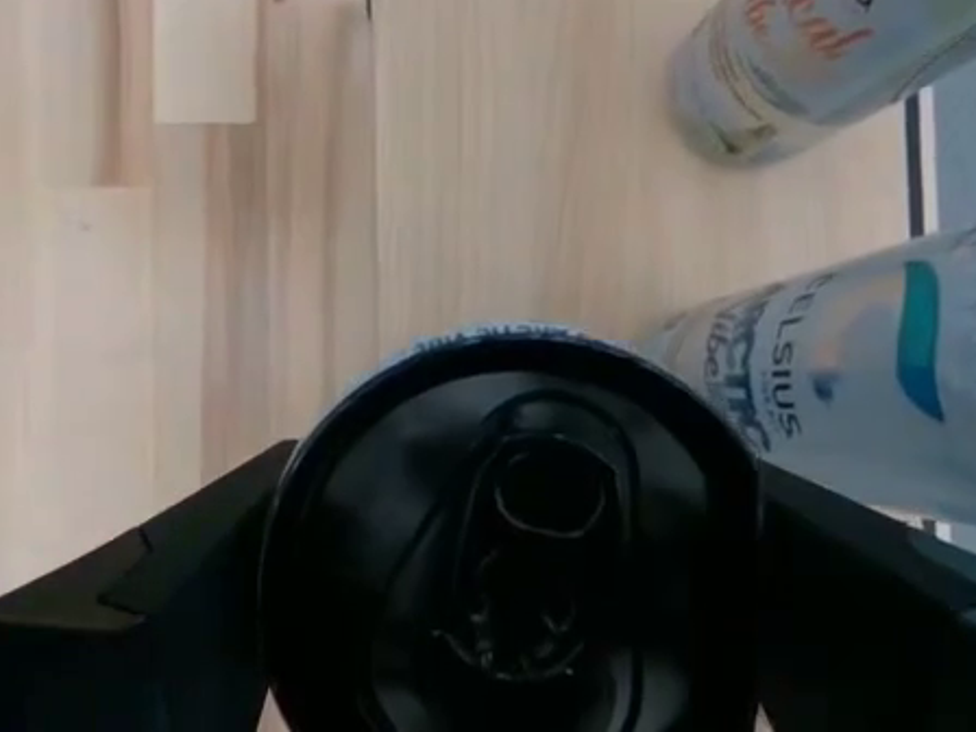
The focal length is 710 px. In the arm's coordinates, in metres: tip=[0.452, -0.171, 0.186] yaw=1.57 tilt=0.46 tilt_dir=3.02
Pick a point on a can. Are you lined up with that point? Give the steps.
Can: at (508, 526)
Going straight down, the gripper lands at: (508, 465)
Gap right in the picture ≈ -0.005 m
Gap up in the picture ≈ -0.005 m
Picture right, in the arm's axes = (cos(yaw), sin(yaw)) = (cos(1.57), sin(1.57)) = (0.001, 1.000)
Picture up, in the arm's axes = (-sin(yaw), cos(yaw)) = (-1.000, 0.001)
Move = gap right × picture right + gap up × picture up = -0.005 × (0.001, 1.000) + (-0.005) × (-1.000, 0.001) = (0.005, -0.005) m
New position = tip + move = (0.452, -0.171) + (0.005, -0.005) = (0.457, -0.176) m
Length of the move = √(0.005² + (-0.005)²) = 0.007 m
Lined up (within 0.02 m)? 0.007 < 0.02, so yes
